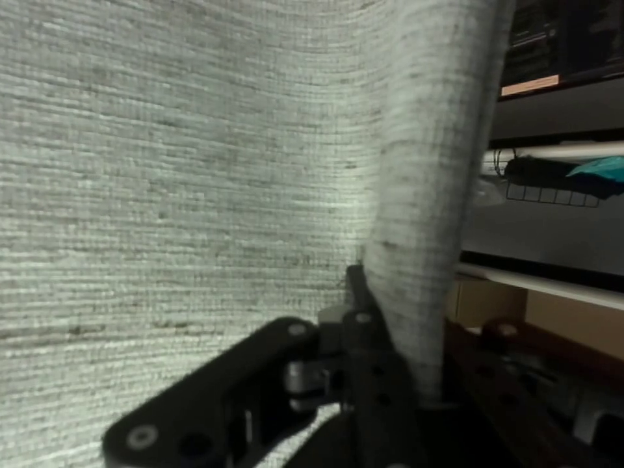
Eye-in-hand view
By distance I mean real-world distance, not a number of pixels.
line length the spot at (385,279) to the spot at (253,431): 2 inches
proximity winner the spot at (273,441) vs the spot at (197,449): the spot at (197,449)
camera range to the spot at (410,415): 3 inches
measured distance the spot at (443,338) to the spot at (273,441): 2 inches
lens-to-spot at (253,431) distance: 4 inches
